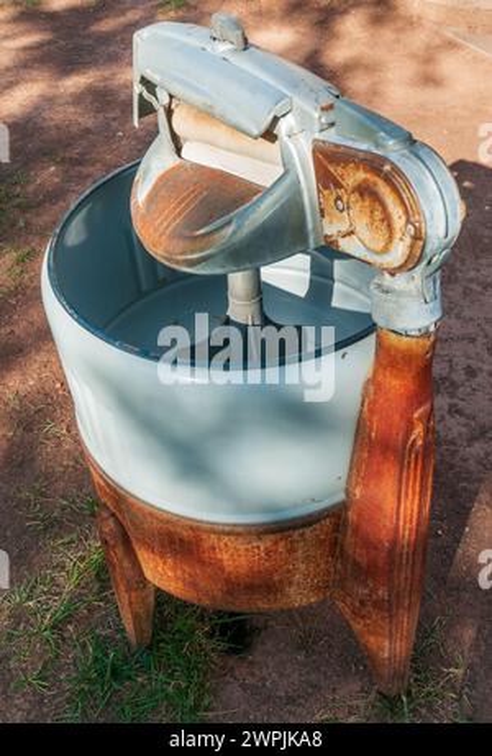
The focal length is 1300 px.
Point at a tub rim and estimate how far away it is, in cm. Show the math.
Pixel: (125, 343)
Edges: (46, 248), (348, 346)
Apparent span = sqrt((348 - 46)^2 + (346 - 248)^2) = 318 px
Real span ≈ 52.9 cm
Distance from the camera = focal length * real span / apparent span = 1300 * 52.9 / 318 = 216.3 cm
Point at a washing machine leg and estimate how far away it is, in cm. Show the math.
Pixel: (387, 507)
Edges: (378, 684), (400, 337)
Apparent span = sqrt((400 - 378)^2 + (684 - 337)^2) = 348 px
Real span ≈ 61.4 cm
Distance from the camera = focal length * real span / apparent span = 1300 * 61.4 / 348 = 229.4 cm
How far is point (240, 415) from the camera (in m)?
2.133
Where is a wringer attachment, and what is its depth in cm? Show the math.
Pixel: (282, 174)
Edges: (135, 86), (440, 266)
Apparent span = sqrt((440 - 135)^2 + (266 - 86)^2) = 354 px
Real span ≈ 54.6 cm
Distance from the camera = focal length * real span / apparent span = 1300 * 54.6 / 354 = 200.5 cm
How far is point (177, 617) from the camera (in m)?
3.006
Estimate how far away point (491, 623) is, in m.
3.014
